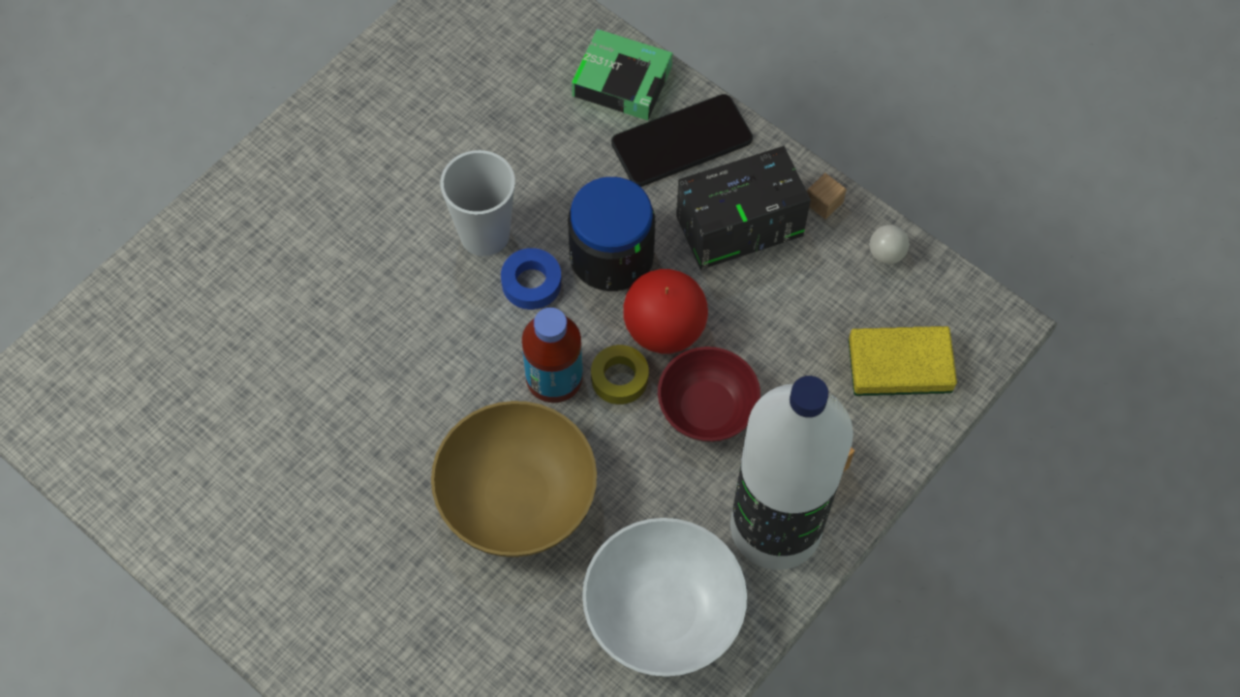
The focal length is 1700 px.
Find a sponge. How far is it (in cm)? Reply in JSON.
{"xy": [902, 361], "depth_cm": 168.1}
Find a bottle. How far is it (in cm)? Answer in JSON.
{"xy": [552, 356], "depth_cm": 160.5}
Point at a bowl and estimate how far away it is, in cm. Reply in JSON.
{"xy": [513, 478], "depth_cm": 164.8}
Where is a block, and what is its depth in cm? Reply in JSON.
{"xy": [825, 196], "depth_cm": 175.8}
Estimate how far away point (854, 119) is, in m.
2.570
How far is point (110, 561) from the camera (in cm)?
226.3
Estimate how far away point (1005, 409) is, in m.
2.364
